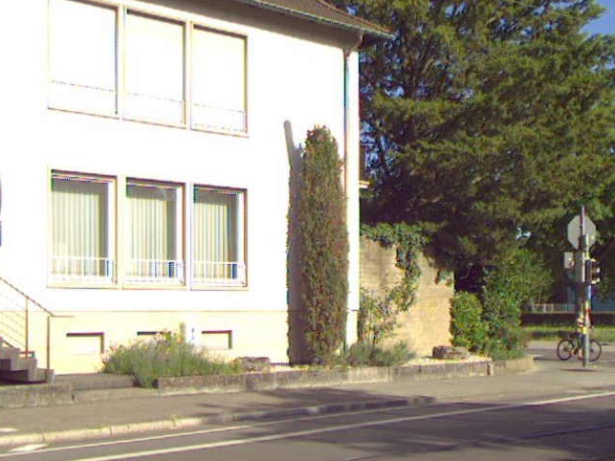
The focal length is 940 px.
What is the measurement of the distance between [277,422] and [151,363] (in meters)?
4.25

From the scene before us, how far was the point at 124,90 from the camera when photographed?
18010 mm

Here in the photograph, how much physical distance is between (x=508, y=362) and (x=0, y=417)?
13520 millimetres

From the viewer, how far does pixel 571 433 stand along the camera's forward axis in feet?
34.9

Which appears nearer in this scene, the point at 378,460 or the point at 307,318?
the point at 378,460

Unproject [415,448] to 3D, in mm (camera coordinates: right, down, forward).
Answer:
(1082, 2126, 9525)

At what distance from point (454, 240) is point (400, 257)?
5.18 ft

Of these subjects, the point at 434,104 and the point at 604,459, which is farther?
the point at 434,104

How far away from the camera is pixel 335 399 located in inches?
599

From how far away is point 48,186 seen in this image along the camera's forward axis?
57.2 feet

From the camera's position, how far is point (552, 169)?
24.9 metres

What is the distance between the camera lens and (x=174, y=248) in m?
18.7

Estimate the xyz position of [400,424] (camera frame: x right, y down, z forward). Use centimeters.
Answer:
(115, 234, 1181)

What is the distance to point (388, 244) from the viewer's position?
78.6ft

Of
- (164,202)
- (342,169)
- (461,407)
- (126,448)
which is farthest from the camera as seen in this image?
(342,169)

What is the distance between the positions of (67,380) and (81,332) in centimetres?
213

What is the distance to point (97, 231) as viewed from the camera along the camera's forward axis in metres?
18.0

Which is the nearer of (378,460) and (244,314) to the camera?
(378,460)

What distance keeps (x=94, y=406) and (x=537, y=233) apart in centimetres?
2927

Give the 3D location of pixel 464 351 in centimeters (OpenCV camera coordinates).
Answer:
(378, 285, 2314)

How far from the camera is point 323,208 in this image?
65.3ft

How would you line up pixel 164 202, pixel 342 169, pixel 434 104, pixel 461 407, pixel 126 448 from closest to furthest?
pixel 126 448 < pixel 461 407 < pixel 164 202 < pixel 342 169 < pixel 434 104

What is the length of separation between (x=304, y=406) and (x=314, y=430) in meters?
3.33
